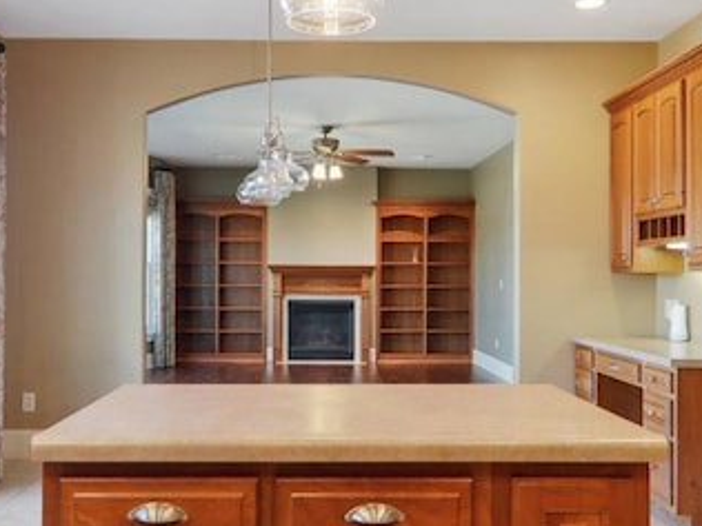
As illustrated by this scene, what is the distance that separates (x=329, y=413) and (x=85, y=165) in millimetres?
3913

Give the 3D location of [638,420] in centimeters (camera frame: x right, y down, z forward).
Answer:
(172, 95, 481)

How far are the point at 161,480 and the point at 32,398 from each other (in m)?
4.06

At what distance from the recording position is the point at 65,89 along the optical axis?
17.0 ft

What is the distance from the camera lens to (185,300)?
36.2ft

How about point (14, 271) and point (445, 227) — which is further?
point (445, 227)

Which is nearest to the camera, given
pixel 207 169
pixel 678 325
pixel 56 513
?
pixel 56 513

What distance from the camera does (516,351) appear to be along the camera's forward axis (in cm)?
532

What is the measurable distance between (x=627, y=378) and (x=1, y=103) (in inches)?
161

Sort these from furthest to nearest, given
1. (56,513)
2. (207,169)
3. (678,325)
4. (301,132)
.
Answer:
(207,169) → (301,132) → (678,325) → (56,513)

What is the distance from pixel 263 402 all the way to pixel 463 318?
949 centimetres

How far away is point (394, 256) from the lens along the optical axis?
439 inches

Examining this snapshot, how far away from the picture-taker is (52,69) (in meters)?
5.17

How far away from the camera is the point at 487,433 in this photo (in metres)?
1.62

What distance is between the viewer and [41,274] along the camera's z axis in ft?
17.0

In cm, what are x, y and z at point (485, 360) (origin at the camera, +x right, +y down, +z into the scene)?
(174, 127, 1034)

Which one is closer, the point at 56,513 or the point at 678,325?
the point at 56,513

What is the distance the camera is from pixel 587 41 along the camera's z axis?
5.28 metres

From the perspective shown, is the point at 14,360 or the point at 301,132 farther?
the point at 301,132

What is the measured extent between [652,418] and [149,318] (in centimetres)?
721

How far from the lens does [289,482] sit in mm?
1557

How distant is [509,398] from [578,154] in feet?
11.8

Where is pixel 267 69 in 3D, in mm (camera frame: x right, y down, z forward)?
(-547, -1258, 5164)
